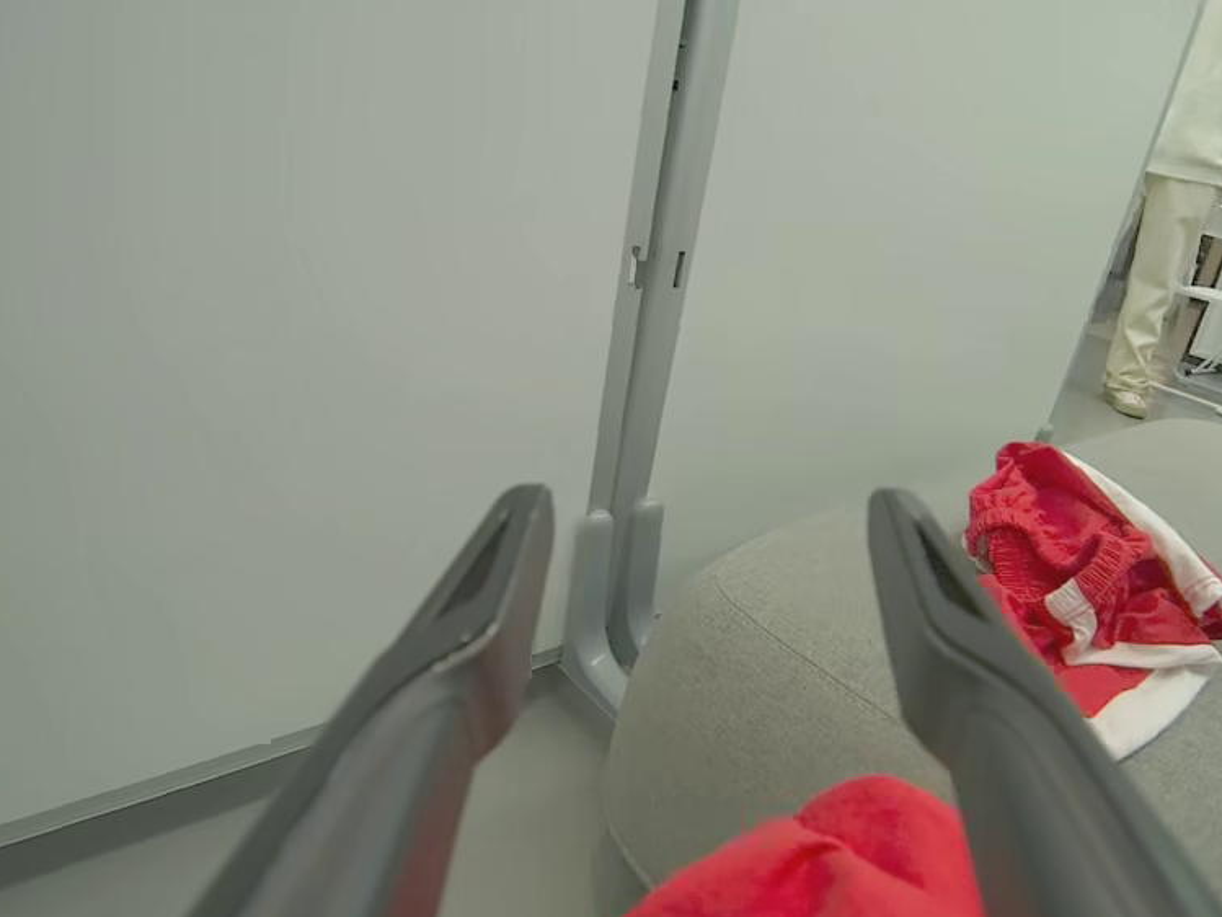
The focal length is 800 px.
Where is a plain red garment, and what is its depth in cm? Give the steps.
Position in the image: (1120, 604)
Edge pixels: (1000, 450), (1193, 699)
Apparent span = sqrt((1193 - 1000)**2 + (699 - 450)**2) = 315 px
Actual span ~ 19.7 cm
Distance = focal length * actual span / apparent span = 800 * 19.7 / 315 = 50.0 cm
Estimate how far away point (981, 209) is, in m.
1.03
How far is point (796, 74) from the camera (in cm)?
73.9
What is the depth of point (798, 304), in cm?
87.1
